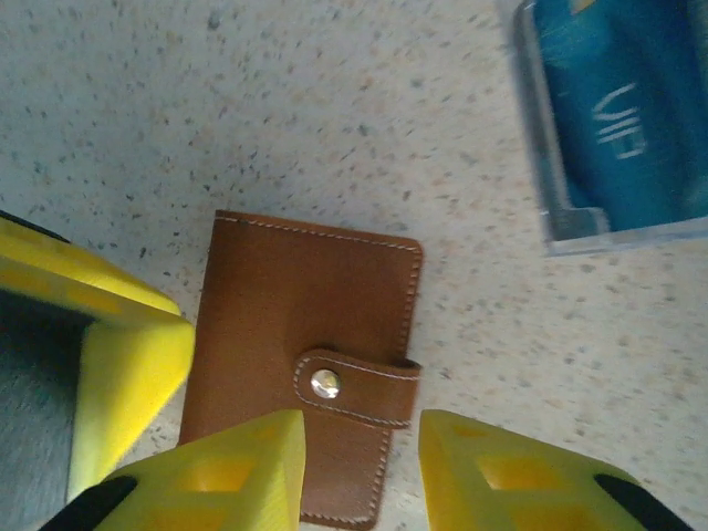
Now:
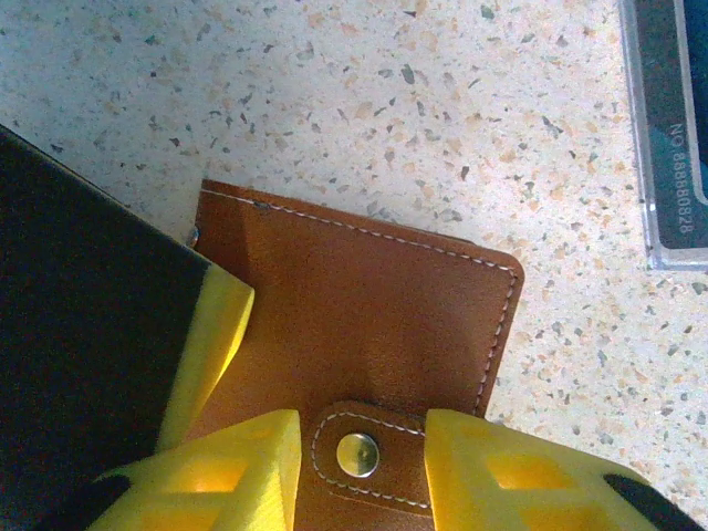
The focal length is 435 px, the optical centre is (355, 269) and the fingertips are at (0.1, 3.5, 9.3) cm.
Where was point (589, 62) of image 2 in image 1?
[492, 111]
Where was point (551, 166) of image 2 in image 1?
[469, 187]
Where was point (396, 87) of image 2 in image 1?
[355, 139]
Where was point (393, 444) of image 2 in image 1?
[349, 376]
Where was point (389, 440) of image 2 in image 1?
[347, 374]
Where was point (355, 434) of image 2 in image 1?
[323, 370]
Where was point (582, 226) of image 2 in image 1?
[495, 228]
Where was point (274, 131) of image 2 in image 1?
[273, 175]
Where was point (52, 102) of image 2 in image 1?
[126, 167]
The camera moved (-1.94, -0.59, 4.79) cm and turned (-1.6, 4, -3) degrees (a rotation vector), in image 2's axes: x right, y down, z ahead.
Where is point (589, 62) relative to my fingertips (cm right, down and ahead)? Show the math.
Match in image 1: (492, 111)
Lens distortion: small
Without the rotation = (492, 111) rotated by (1.6, -4, 3) degrees = (469, 107)
Disparity in x = 469 − 589 = -120 px
Pixels from centre = 469 − 355 = 114 px
Depth = (focal length × move right − pixels from centre × move ahead) / disparity = (435 × (-1.94) − 114 × 4.79) / (-120) = (-843.9 − 546.06) / (-120) = -1389.96 / (-120) = 11.6 cm
Right of the camera = (x − centre x) × depth / focal length = (589 − 355) × 11.6 / 435 = 6.2 cm
Down from the camera = (y − centre y) × depth / focal length = (62 − 269) × 11.6 / 435 = -5.5 cm
From the fingertips = (right, down, depth) − fingertips = (6.2, -5.5, 11.6) − (0.1, 3.5, 9.3) = (6.1, -9.0, 2.3) cm
If I closed now, would that point be between the fingertips? no
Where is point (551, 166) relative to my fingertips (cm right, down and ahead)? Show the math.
Match in image 1: (469, 187)
Lens distortion: small
Without the rotation = (469, 187) rotated by (1.6, -4, 3) degrees = (442, 181)
Disparity in x = 442 − 551 = -109 px
Pixels from centre = 442 − 355 = 87 px
Depth = (focal length × move right − pixels from centre × move ahead) / disparity = (435 × (-1.94) − 87 × 4.79) / (-109) = (-843.9 − 416.73) / (-109) = -1260.63 / (-109) = 11.6 cm
Right of the camera = (x − centre x) × depth / focal length = (551 − 355) × 11.6 / 435 = 5.2 cm
Down from the camera = (y − centre y) × depth / focal length = (166 − 269) × 11.6 / 435 = -2.7 cm
From the fingertips = (right, down, depth) − fingertips = (5.2, -2.7, 11.6) − (0.1, 3.5, 9.3) = (5.1, -6.2, 2.3) cm
If I closed now, would that point be between the fingertips? no
